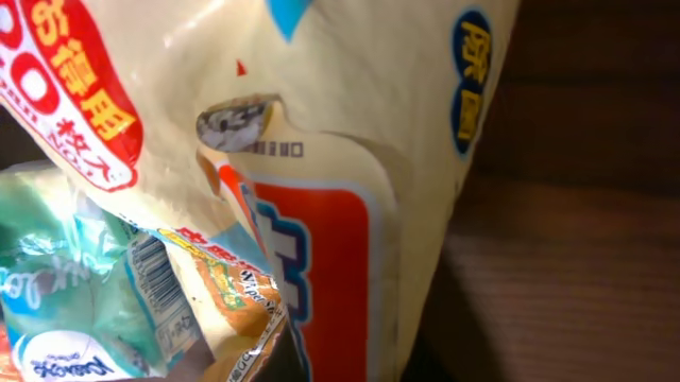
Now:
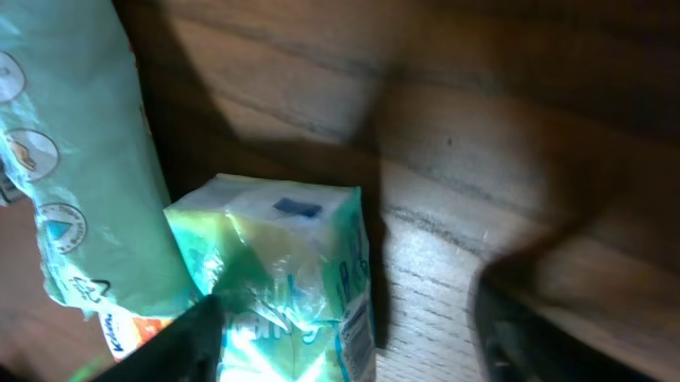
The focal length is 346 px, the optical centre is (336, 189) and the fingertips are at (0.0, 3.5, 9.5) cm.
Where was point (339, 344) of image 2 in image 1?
[130, 272]
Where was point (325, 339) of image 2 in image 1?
[117, 271]
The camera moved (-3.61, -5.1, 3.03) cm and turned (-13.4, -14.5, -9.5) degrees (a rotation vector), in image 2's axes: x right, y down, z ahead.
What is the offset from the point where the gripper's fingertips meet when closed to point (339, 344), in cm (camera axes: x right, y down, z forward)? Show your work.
Match in image 1: (130, 272)
Lens distortion: small
With the camera's turn undone = (130, 272) rotated by (13.4, 14.5, 9.5) degrees = (234, 161)
Shift in y = 161 − 344 = -183 px
Pixels from centre = 161 − 189 = -28 px
Depth = (focal length × move down − pixels from centre × move ahead) / shift = (346 × (-5.1) − (-28) × 3.03) / (-183) = (-1764.6 − (-84.84)) / (-183) = -1679.76 / (-183) = 9.2 cm
Right of the camera = (x − centre x) × depth / focal length = (339 − 336) × 9.2 / 346 = 0.1 cm
Down from the camera = (y − centre y) × depth / focal length = (344 − 189) × 9.2 / 346 = 4.1 cm
From the fingertips = (right, down, depth) − fingertips = (0.1, 4.1, 9.2) − (0.0, 3.5, 9.5) = (0.1, 0.6, -0.3) cm
Would the fingertips close on that exact spot? yes
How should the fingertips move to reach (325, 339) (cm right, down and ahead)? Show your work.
Match in image 1: (117, 271)
Lens distortion: small
With the camera's turn undone = (117, 271) rotated by (13.4, 14.5, 9.5) degrees = (224, 158)
Shift in y = 158 − 339 = -181 px
Pixels from centre = 158 − 189 = -31 px
Depth = (focal length × move down − pixels from centre × move ahead) / shift = (346 × (-5.1) − (-31) × 3.03) / (-181) = (-1764.6 − (-93.93)) / (-181) = -1670.67 / (-181) = 9.2 cm
Right of the camera = (x − centre x) × depth / focal length = (325 − 336) × 9.2 / 346 = -0.3 cm
Down from the camera = (y − centre y) × depth / focal length = (339 − 189) × 9.2 / 346 = 4.0 cm
From the fingertips = (right, down, depth) − fingertips = (-0.3, 4.0, 9.2) − (0.0, 3.5, 9.5) = (-0.3, 0.5, -0.3) cm
Would the fingertips close on that exact spot? yes
